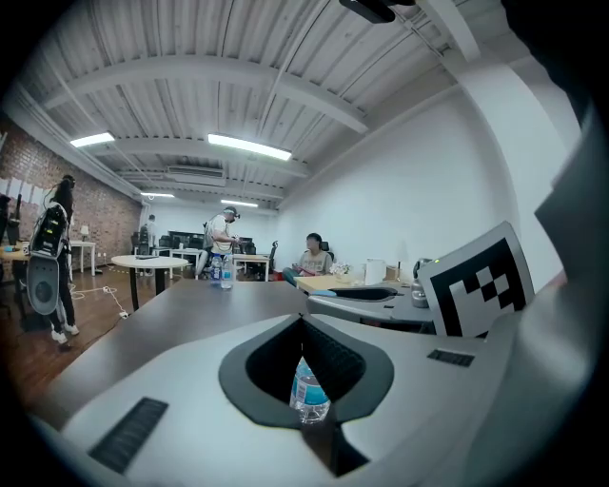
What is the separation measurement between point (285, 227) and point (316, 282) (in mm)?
3749

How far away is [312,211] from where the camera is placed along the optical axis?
3.34m

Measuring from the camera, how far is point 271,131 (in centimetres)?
221.0

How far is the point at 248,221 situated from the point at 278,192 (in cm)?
147.9

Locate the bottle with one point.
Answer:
(309, 390)

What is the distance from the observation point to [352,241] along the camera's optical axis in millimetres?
2200

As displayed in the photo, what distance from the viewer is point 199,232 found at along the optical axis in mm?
4472

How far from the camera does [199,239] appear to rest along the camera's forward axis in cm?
461.9

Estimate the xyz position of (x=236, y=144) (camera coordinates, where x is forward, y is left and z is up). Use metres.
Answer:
(1.706, 0.920, 1.366)

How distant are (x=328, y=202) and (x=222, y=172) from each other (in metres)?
2.80

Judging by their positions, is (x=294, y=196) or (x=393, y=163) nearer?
(x=393, y=163)

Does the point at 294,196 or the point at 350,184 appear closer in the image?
the point at 350,184

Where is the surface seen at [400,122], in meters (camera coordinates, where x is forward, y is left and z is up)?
(1.317, -1.288, 1.538)

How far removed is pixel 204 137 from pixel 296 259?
3652 millimetres

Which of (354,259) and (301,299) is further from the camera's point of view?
(354,259)

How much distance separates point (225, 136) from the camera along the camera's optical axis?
1.55m

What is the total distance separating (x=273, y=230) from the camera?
5434mm

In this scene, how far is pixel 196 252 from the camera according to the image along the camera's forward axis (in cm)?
343.4
